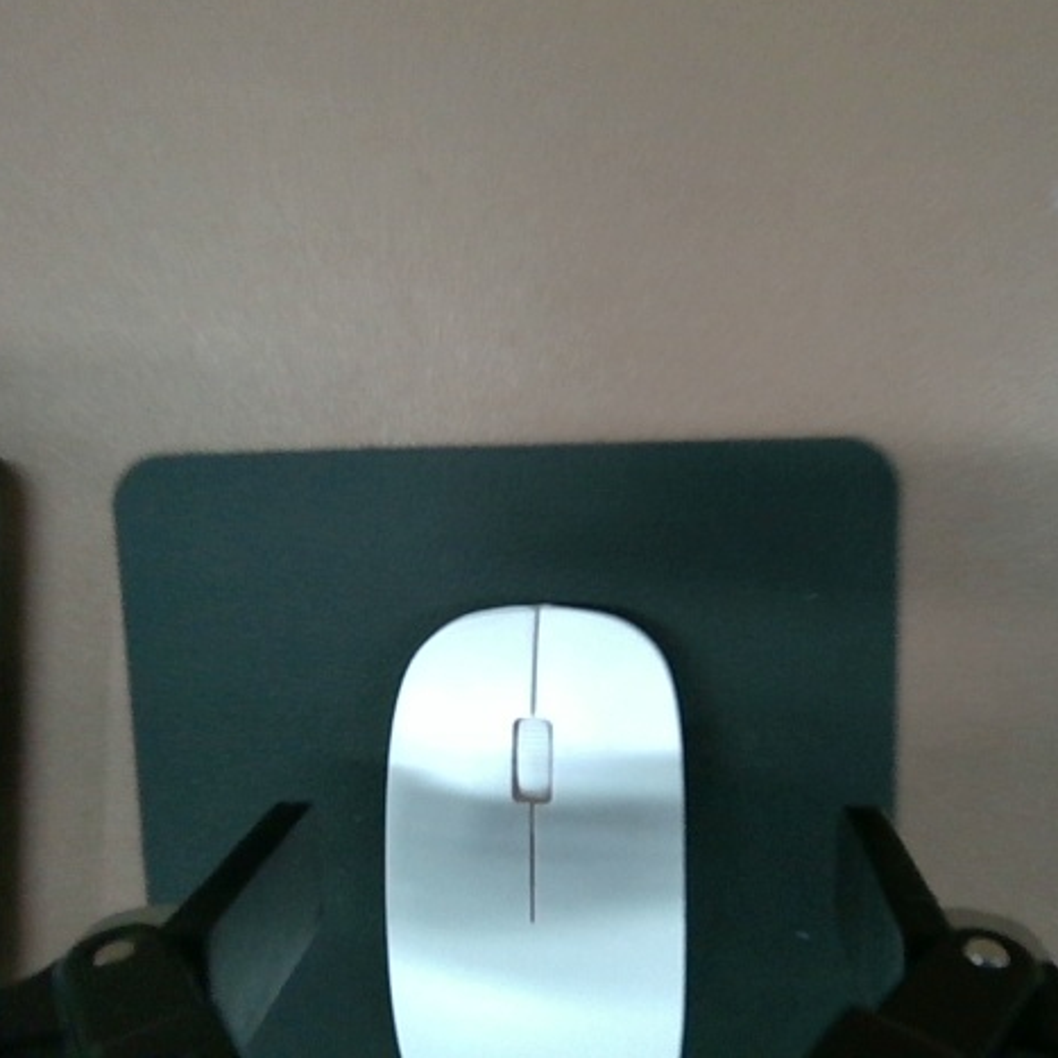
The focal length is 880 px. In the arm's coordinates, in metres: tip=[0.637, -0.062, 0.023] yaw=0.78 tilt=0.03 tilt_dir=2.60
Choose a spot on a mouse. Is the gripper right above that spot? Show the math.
Mouse: at (538, 832)
Going straight down, the gripper lands at: (580, 851)
Error right in the picture ≈ -0.008 m
Error up in the picture ≈ 0.003 m
Picture right, in the arm's axes = (cos(yaw), sin(yaw)) = (cos(0.78), sin(0.78)) = (0.711, 0.703)
Picture up, in the arm's axes = (-sin(yaw), cos(yaw)) = (-0.703, 0.711)
Move = error right · picture right + error up · picture up = -0.008 · (0.711, 0.703) + 0.003 · (-0.703, 0.711) = (-0.008, -0.003) m
Target = tip + move = (0.637, -0.062) + (-0.008, -0.003) = (0.629, -0.065) m
Length of the move = √((-0.008)² + (-0.003)²) = 0.009 m
Lined up (within 0.02 m)? 0.009 < 0.02, so yes
